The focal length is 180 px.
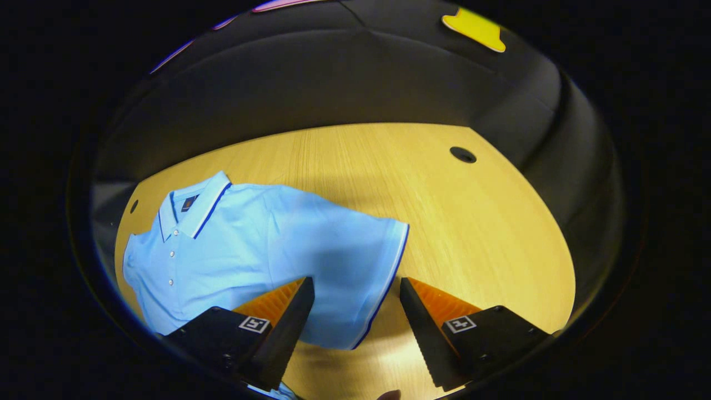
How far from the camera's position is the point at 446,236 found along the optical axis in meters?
0.162

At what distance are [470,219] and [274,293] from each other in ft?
0.690

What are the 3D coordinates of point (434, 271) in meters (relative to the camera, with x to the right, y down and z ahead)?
(0.070, 0.068, 0.138)

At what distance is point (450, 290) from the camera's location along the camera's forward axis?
0.125 metres

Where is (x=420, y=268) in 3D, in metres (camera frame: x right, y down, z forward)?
(0.058, 0.064, 0.142)

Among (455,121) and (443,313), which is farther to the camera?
(455,121)

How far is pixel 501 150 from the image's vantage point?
355 millimetres

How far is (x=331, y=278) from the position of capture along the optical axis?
0.455ft

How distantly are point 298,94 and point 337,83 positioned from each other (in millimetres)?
67

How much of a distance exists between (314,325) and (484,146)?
43.6 centimetres

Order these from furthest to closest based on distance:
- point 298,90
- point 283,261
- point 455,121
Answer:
point 455,121
point 298,90
point 283,261

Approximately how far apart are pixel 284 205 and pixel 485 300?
23.8 cm

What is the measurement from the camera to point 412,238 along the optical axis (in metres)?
0.163

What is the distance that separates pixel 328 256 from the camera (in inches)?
5.94

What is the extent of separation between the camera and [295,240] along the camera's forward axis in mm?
162

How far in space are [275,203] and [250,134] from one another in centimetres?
21.4

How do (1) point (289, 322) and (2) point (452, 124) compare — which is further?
(2) point (452, 124)

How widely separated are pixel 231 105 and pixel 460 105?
0.459 meters

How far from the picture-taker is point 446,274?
0.135 m

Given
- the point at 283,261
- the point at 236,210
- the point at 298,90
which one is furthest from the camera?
the point at 298,90

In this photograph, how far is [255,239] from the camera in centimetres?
16.0

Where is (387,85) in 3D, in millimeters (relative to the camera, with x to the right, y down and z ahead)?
(56, -236, 242)

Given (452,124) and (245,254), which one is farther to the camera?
(452,124)
